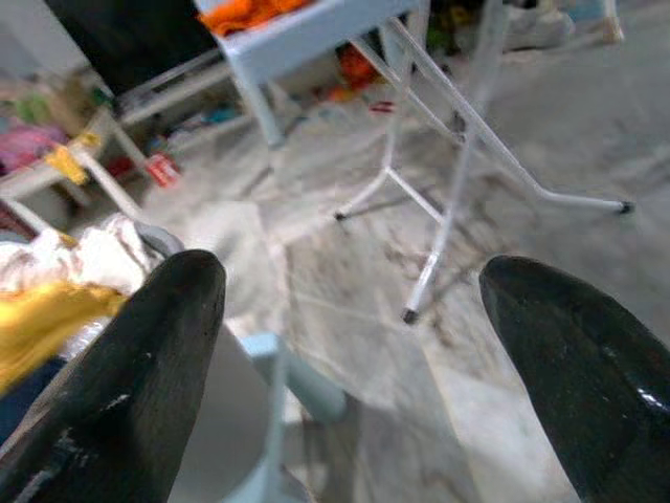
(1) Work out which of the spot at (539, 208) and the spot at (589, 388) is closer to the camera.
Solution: the spot at (589, 388)
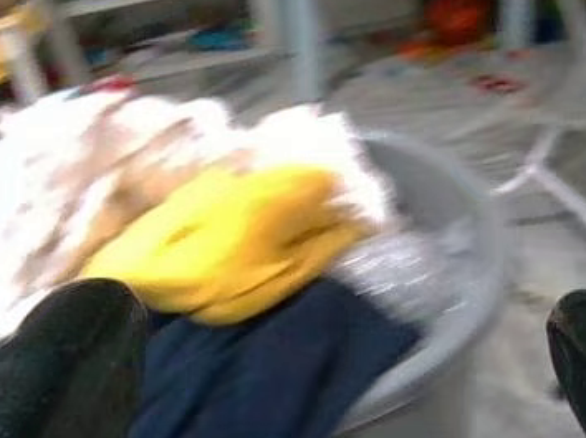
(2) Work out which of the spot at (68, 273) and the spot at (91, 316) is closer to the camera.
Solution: the spot at (91, 316)
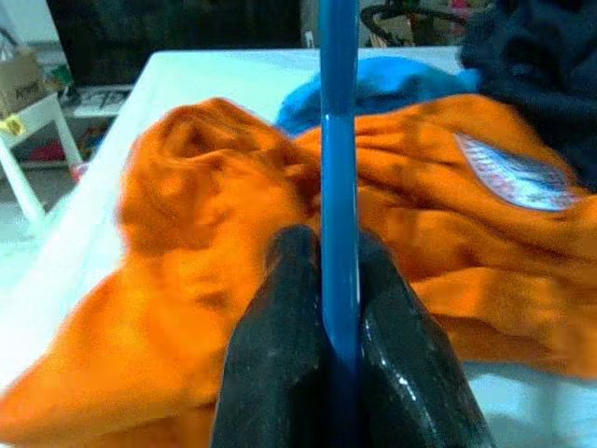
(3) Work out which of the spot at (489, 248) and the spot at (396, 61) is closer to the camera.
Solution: the spot at (489, 248)
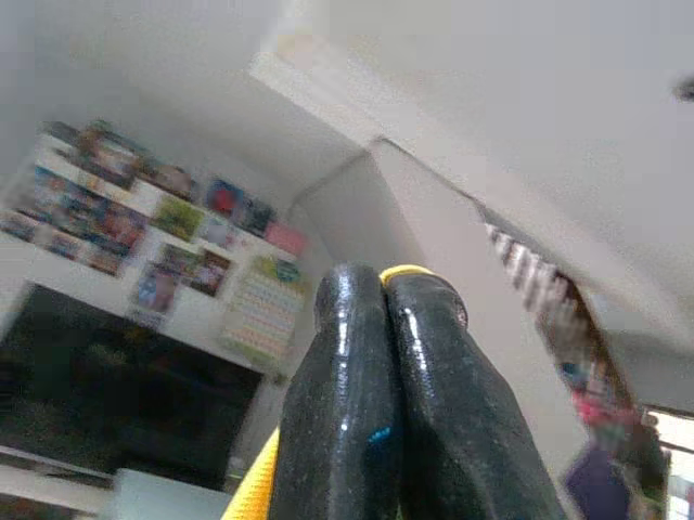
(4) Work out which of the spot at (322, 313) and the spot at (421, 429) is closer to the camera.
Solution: the spot at (421, 429)
